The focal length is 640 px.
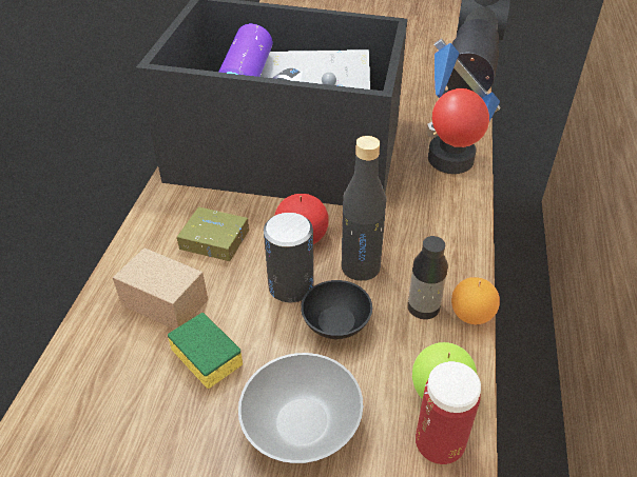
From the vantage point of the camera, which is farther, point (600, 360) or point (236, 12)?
point (600, 360)

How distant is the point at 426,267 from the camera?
2.735 feet

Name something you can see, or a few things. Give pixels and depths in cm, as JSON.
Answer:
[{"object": "sponge", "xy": [205, 350], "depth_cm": 82.7}, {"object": "can", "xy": [289, 256], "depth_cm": 85.2}, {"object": "box", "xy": [213, 234], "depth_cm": 98.6}, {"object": "bowl", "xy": [301, 408], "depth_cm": 79.8}]

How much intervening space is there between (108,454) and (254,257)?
34.6cm

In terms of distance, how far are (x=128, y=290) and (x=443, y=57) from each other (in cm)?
51.8

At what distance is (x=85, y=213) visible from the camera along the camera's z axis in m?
2.284

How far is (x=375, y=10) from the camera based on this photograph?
5.302 feet

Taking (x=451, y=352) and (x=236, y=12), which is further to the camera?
(x=236, y=12)

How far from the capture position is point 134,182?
2.403 meters

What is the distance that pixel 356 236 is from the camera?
89.0 centimetres

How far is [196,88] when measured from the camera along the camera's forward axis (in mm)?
970

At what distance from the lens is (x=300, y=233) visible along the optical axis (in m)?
0.851

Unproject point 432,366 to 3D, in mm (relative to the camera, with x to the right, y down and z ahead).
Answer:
(137, 155, 759)

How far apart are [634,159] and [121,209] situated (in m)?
1.674

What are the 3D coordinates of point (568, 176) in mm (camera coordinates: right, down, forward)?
(787, -195, 1945)

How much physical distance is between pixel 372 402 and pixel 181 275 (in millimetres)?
308

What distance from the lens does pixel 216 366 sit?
0.809m
